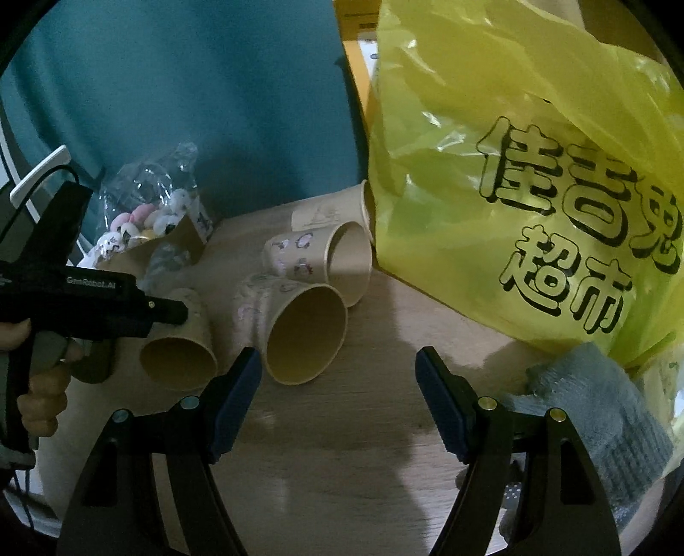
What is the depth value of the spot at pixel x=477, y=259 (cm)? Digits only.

16.4

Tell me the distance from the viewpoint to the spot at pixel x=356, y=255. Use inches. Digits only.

8.8

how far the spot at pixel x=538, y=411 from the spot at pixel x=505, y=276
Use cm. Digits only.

9.5

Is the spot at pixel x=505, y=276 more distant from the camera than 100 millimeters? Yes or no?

yes

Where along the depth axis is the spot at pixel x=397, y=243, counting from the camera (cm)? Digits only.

20.8

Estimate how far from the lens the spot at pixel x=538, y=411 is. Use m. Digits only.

0.082

